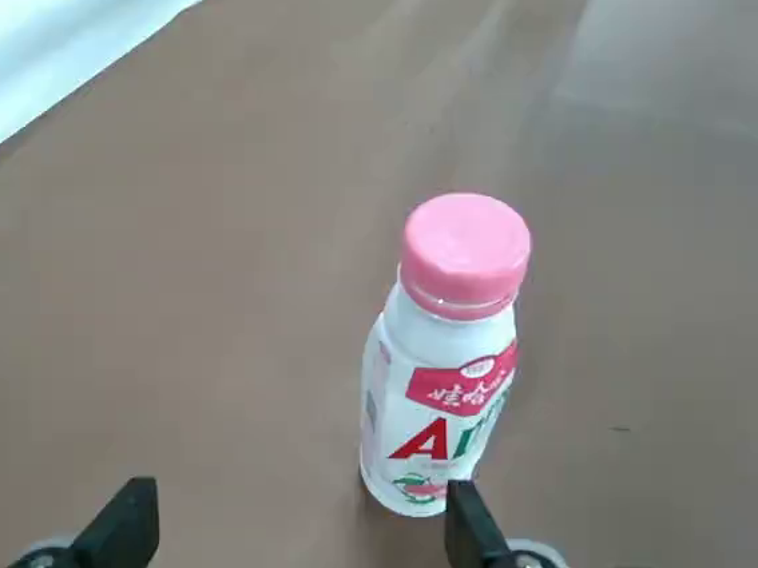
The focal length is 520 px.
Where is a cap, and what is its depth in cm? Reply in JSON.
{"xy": [464, 249], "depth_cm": 15.9}
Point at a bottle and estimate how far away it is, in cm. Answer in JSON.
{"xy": [436, 409], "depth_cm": 20.2}
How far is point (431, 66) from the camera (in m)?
0.604
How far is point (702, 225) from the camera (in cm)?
43.3
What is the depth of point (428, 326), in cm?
17.7
